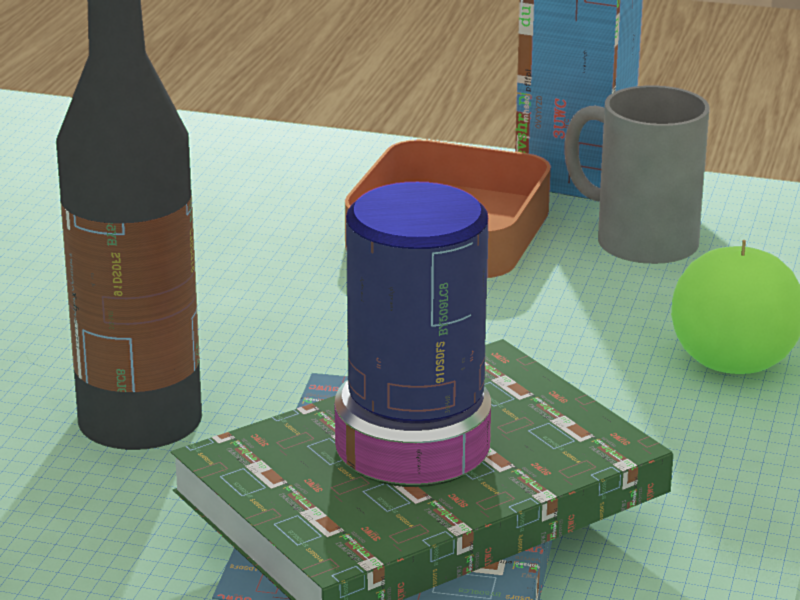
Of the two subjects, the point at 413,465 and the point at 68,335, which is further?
the point at 68,335

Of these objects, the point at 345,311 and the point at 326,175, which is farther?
the point at 326,175

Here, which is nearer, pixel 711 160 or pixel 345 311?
pixel 345 311

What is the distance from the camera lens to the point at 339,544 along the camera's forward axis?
1.089 metres

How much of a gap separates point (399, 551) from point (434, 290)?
134 mm

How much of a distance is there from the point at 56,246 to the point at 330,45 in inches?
82.63

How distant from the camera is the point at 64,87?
3.404m

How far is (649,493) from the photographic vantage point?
1.171 m

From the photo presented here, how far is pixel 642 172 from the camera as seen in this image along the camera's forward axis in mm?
1461

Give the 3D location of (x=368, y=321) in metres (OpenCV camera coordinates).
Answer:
(-0.016, 0.011, 1.105)

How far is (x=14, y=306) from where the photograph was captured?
1.433 meters

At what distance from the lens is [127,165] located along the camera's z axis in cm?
118.6

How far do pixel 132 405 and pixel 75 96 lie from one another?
0.617ft

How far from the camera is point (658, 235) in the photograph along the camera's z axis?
4.861 feet

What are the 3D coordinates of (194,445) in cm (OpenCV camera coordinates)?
(-11.3, 8.0, 117.4)

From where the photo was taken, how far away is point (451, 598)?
42.99 inches

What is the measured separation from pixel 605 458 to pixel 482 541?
0.097 meters

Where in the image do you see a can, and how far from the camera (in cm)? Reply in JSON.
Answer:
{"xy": [416, 301], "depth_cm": 108.9}
